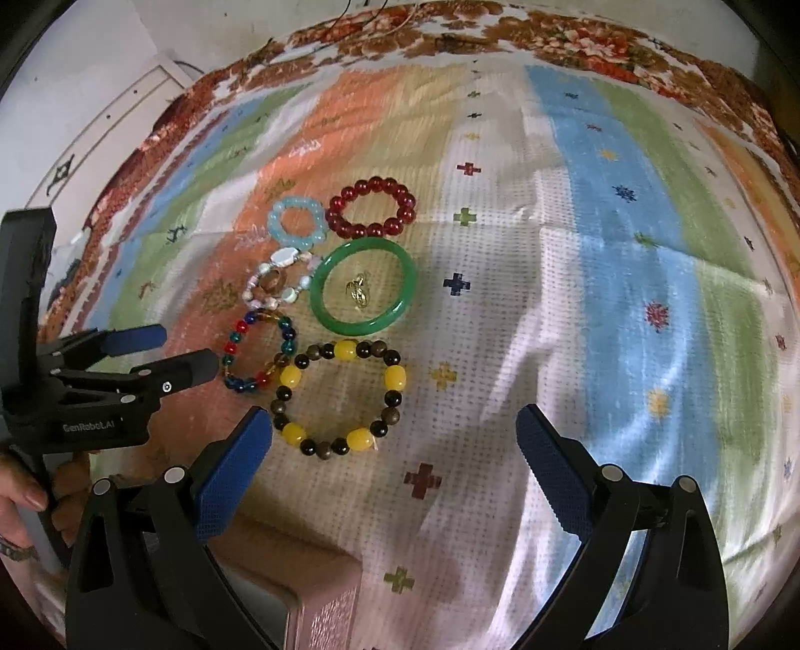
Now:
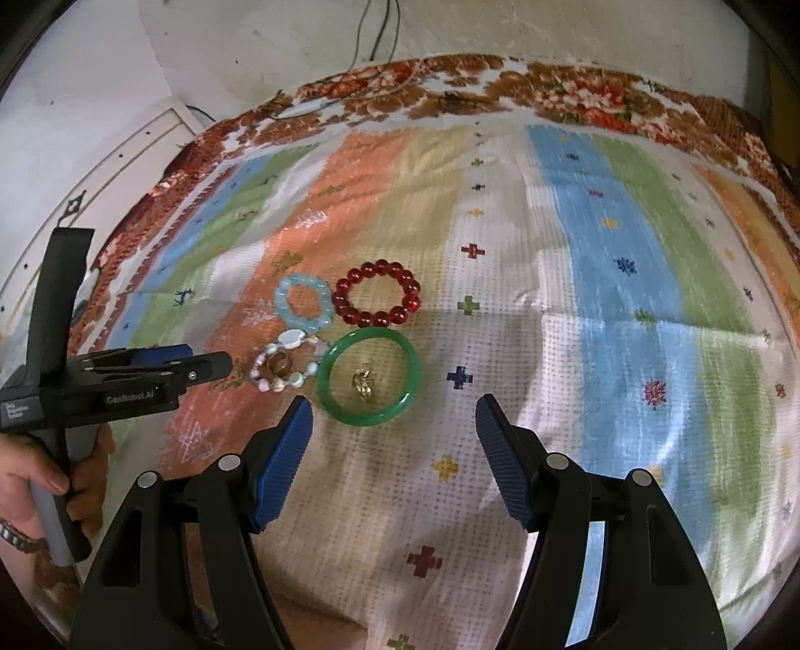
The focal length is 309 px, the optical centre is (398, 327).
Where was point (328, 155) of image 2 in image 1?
[322, 91]
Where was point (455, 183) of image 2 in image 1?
[451, 112]
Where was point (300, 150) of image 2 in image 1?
[292, 90]
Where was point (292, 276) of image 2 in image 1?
[285, 199]
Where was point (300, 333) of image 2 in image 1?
[293, 250]
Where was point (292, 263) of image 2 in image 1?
[285, 188]
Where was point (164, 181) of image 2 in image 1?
[153, 135]
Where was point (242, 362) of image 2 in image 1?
[235, 286]
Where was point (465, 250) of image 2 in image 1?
[461, 168]
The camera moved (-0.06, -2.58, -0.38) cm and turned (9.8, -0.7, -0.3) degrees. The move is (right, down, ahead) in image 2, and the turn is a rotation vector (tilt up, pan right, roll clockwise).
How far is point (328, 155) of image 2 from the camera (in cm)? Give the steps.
In image 1: (322, 91)
Lens distortion: too large to triangulate
Estimated depth ~ 43.6 cm
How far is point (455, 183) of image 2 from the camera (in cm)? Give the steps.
In image 1: (451, 112)
Lens distortion: too large to triangulate
Estimated depth ~ 32.2 cm
